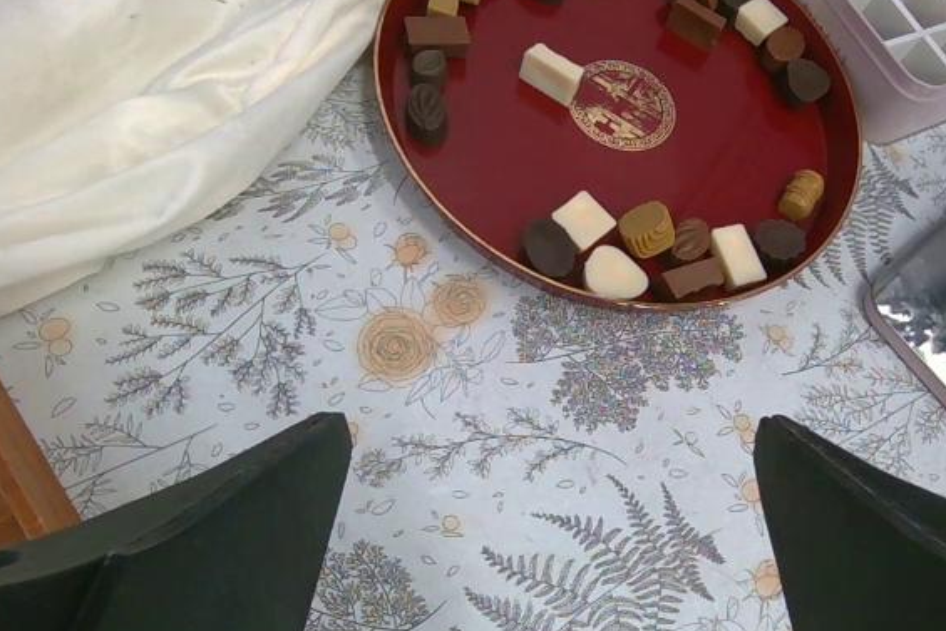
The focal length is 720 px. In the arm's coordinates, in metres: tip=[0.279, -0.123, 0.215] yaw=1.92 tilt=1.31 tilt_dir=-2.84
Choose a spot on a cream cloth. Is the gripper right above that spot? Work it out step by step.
Cream cloth: pixel (97, 62)
Where the gripper would land: (471, 559)
Offset right in the picture: about -0.201 m
Offset up in the picture: about 0.221 m
Picture right, in the arm's axes = (cos(yaw), sin(yaw)) = (cos(1.92), sin(1.92)) = (-0.342, 0.940)
Picture up, in the arm's axes = (-sin(yaw), cos(yaw)) = (-0.940, -0.342)
Move = offset right * picture right + offset up * picture up = -0.201 * (-0.342, 0.940) + 0.221 * (-0.940, -0.342) = (-0.139, -0.265) m
New position = tip + move = (0.279, -0.123) + (-0.139, -0.265) = (0.140, -0.388) m
Length of the move = sqrt((-0.139)^2 + (-0.265)^2) = 0.299 m
Lined up (within 0.02 m)? 0.299 >= 0.02, so no
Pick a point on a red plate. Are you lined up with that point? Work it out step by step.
Red plate: pixel (521, 158)
Where the gripper would land: (471, 559)
Offset right in the picture: about 0.014 m
Offset up in the picture: about 0.224 m
Picture right, in the arm's axes = (cos(yaw), sin(yaw)) = (cos(1.92), sin(1.92)) = (-0.342, 0.940)
Picture up, in the arm's axes = (-sin(yaw), cos(yaw)) = (-0.940, -0.342)
Move = offset right * picture right + offset up * picture up = 0.014 * (-0.342, 0.940) + 0.224 * (-0.940, -0.342) = (-0.215, -0.063) m
New position = tip + move = (0.279, -0.123) + (-0.215, -0.063) = (0.064, -0.186) m
Length of the move = sqrt((-0.215)^2 + (-0.063)^2) = 0.224 m
Lined up (within 0.02 m)? 0.224 >= 0.02, so no
